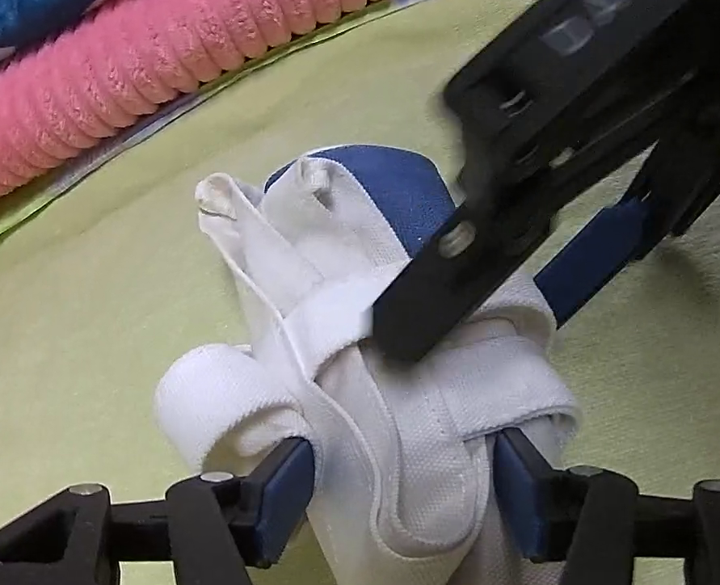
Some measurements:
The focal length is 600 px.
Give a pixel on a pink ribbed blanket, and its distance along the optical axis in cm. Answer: [150, 49], 33.2 cm
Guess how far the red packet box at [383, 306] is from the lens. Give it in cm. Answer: not in view
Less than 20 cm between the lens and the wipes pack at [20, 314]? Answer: wipes pack not found
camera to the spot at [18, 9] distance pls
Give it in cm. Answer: 31.5 cm
